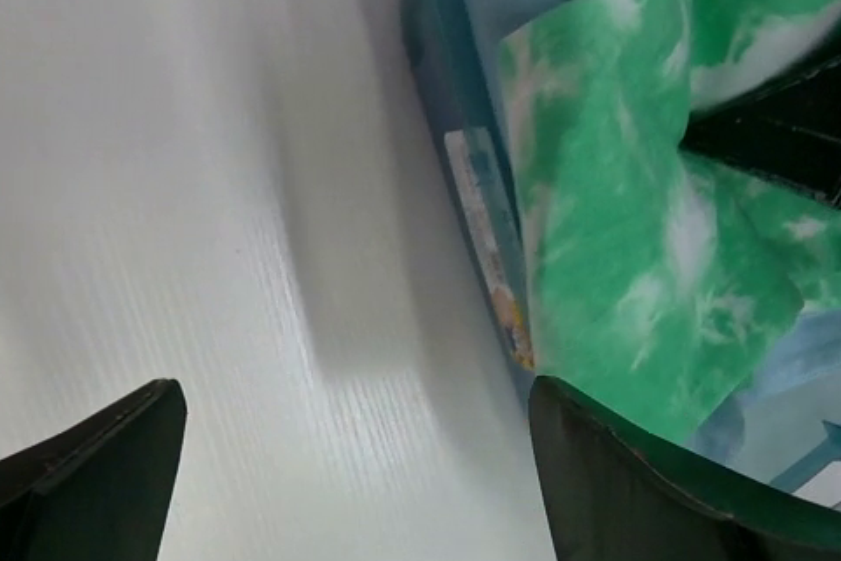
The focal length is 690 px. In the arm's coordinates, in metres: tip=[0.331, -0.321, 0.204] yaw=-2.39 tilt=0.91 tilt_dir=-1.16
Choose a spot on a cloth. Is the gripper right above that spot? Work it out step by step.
Cloth: pixel (674, 264)
Going straight down, the gripper lands at: (203, 337)
Offset right in the image ≈ 0.145 m
Offset up in the image ≈ 0.032 m
Image right, in the arm's axes = (cos(yaw), sin(yaw)) = (cos(-2.39), sin(-2.39)) = (-0.731, -0.683)
Image up, in the arm's axes = (-sin(yaw), cos(yaw)) = (0.683, -0.731)
Move = offset right × image right + offset up × image up = 0.145 × (-0.731, -0.683) + 0.032 × (0.683, -0.731) = (-0.084, -0.122) m
Goal = tip + move = (0.331, -0.321) + (-0.084, -0.122) = (0.247, -0.443) m
Distance to move = √((-0.084)² + (-0.122)²) = 0.148 m
Lined up (within 0.02 m)? 0.148 ≥ 0.02, so no
